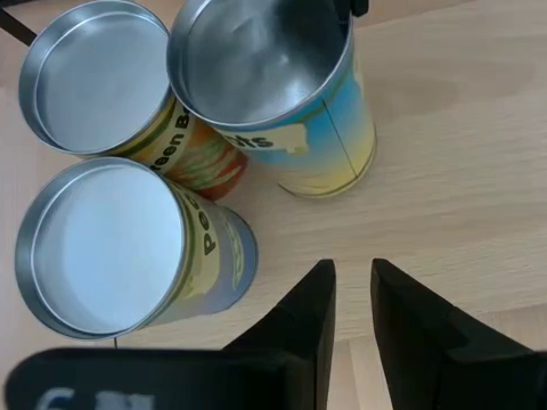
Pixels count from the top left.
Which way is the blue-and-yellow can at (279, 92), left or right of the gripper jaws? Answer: left
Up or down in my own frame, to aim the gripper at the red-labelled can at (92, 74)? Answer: up
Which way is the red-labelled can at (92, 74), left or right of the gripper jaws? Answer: left
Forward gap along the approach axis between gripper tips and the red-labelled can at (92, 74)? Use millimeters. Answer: 65
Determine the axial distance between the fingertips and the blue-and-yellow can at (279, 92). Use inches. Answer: 1.7
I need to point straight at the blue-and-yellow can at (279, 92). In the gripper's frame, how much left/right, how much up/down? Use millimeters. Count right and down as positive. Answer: -24, -49
